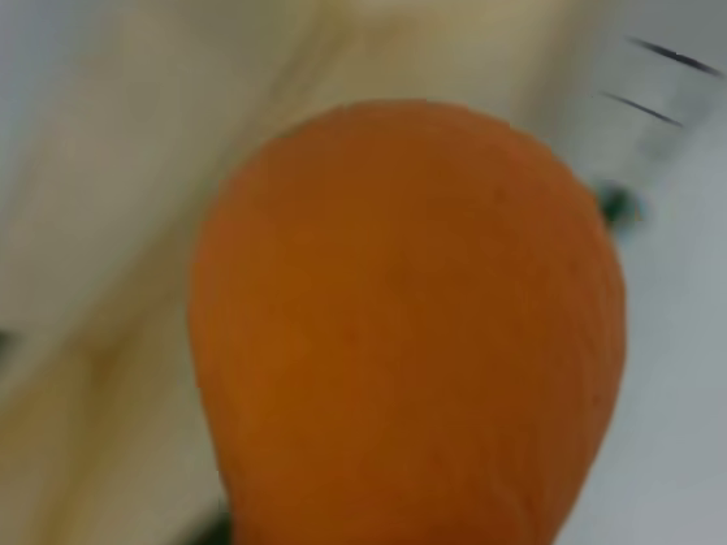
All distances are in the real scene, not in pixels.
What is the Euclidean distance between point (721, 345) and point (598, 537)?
9.2 cm.
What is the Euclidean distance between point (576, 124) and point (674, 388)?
12.4 cm.
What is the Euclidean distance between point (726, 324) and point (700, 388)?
2.8 cm.
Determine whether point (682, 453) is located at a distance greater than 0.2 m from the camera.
Yes.
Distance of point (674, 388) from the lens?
33.0 cm.
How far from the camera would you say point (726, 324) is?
32.8 cm.
